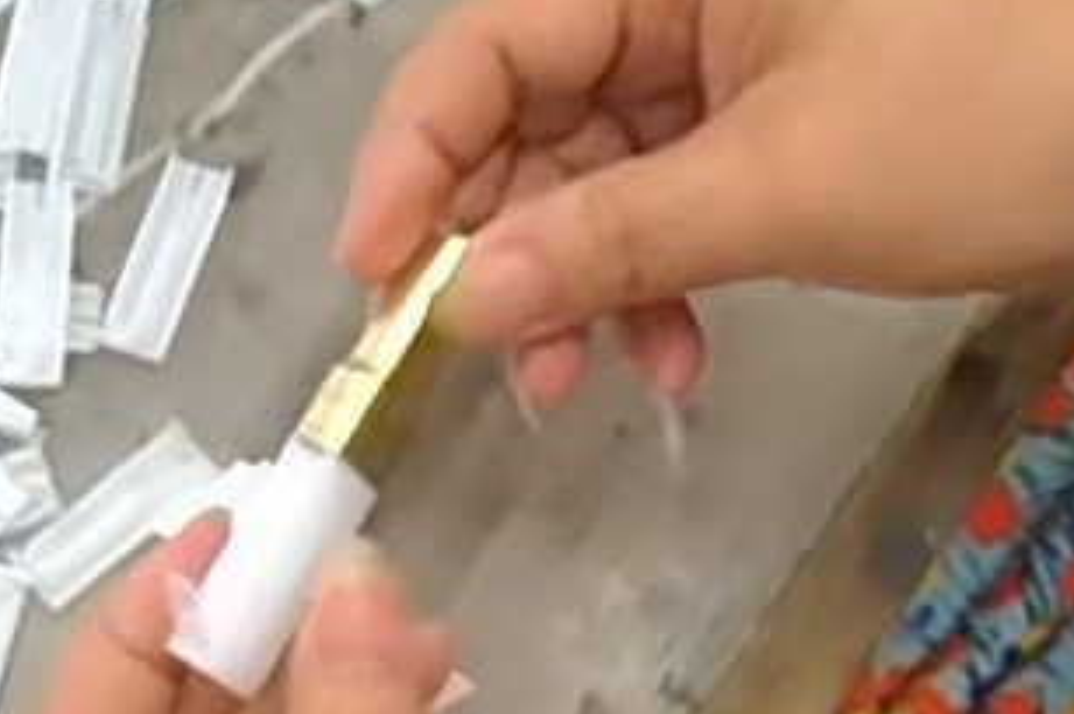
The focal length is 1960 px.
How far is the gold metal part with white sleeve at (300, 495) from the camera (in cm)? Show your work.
Opposite edges: (466, 239), (199, 675)
Actual size ≈ 7.4 cm
Size in the image = sqrt((466 - 199)^2 + (675 - 239)^2) = 511 px
Distance = focal length * actual size / size in the image = 1960 * 7.4 / 511 = 28.4 cm
